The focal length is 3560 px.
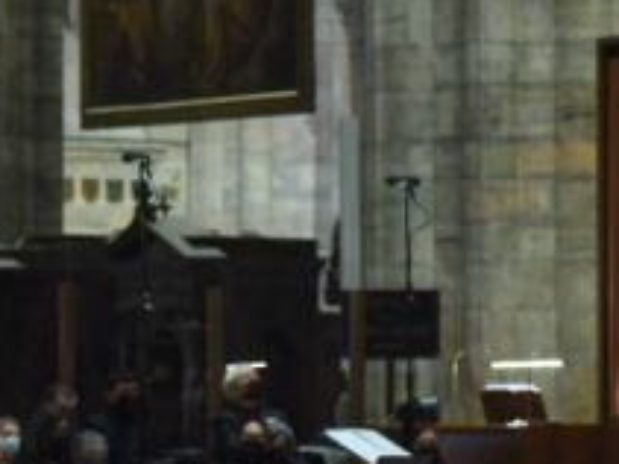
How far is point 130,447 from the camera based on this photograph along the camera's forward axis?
727 inches

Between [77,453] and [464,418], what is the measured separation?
505cm

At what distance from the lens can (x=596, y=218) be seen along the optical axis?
69.1ft

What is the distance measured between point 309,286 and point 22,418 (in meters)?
2.33

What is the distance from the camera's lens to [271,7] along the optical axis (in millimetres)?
24846

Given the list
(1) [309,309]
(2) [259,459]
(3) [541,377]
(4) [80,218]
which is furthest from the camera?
(4) [80,218]

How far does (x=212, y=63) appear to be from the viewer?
2543cm

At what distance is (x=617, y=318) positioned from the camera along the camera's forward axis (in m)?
19.6

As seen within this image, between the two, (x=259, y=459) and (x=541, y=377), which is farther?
(x=541, y=377)

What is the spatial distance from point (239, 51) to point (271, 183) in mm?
13135

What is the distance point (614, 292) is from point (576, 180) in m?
2.34

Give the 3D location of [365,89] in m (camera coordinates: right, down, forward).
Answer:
(0.35, -0.90, 22.44)

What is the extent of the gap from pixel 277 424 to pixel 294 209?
69.5ft

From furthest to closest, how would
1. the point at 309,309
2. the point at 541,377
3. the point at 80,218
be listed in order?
the point at 80,218 → the point at 309,309 → the point at 541,377

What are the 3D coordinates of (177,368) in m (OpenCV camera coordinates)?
(-0.91, 0.94, 24.45)

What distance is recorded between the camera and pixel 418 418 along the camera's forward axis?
19.0 meters

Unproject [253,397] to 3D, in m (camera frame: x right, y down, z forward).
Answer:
(-0.28, 0.84, 17.98)

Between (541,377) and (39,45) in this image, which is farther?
(39,45)

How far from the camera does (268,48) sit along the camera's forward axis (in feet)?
81.8

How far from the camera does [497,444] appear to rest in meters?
18.8

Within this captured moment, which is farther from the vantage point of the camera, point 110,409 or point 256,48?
point 256,48

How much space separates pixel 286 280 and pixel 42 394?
6.49 feet

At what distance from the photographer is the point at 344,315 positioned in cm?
2271
